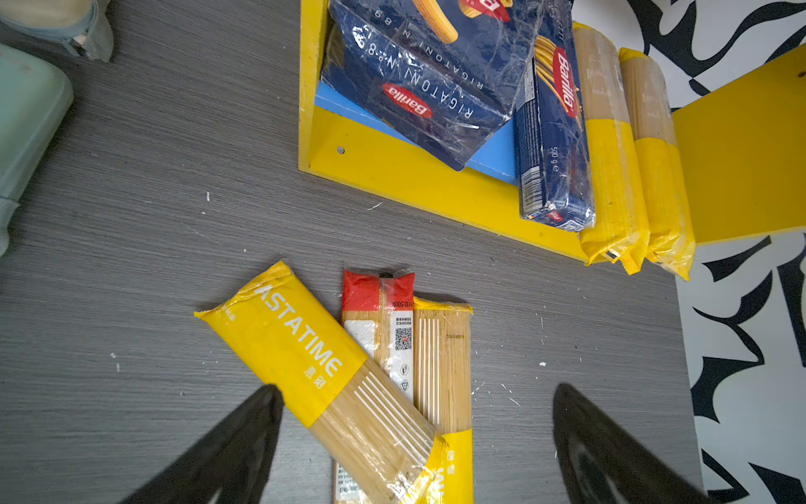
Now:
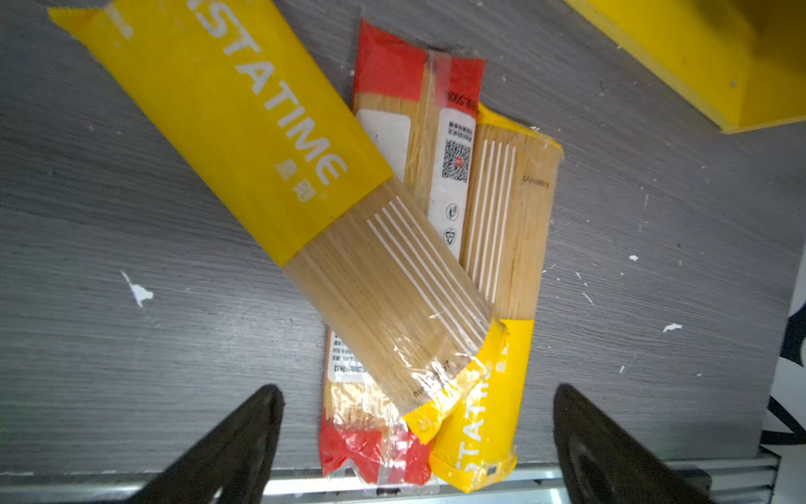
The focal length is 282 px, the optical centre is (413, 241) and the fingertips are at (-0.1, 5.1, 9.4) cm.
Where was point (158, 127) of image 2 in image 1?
[242, 359]
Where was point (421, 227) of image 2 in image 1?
[385, 387]
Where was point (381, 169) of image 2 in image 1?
[360, 358]
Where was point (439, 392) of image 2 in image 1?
[404, 495]
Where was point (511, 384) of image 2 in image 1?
[462, 483]
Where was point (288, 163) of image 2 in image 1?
[310, 368]
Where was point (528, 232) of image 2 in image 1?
[455, 369]
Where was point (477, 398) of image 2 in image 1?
[437, 497]
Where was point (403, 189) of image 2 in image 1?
[373, 365]
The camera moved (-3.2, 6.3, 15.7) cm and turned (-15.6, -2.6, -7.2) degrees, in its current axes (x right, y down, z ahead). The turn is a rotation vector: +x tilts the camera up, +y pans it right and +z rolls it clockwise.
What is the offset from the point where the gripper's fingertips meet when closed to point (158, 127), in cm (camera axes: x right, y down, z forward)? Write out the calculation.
In image 1: (242, 359)
Lens distortion: small, but non-square pixels can throw off triangulation
Estimated depth ≈ 14.5 cm
Right of the camera ≈ -13.2 cm
Down from the camera ≈ -5.5 cm
From the fingertips = (right, down, depth) − fingertips = (-13.2, -5.5, 14.5) − (-0.1, 5.1, 9.4) = (-13.1, -10.6, 5.1) cm
Between the fingers? no
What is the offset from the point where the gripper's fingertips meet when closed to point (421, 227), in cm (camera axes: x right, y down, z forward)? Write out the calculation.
In image 1: (385, 387)
Lens distortion: small, but non-square pixels can throw off triangulation
Estimated depth ≈ 17.0 cm
Right of the camera = (x − centre x) × depth / focal length = (421 − 413) × 17.0 / 282 = 0.5 cm
Down from the camera = (y − centre y) × depth / focal length = (227 − 241) × 17.0 / 282 = -0.8 cm
From the fingertips = (right, down, depth) − fingertips = (0.5, -0.8, 17.0) − (-0.1, 5.1, 9.4) = (0.6, -5.9, 7.6) cm
Between the fingers? no
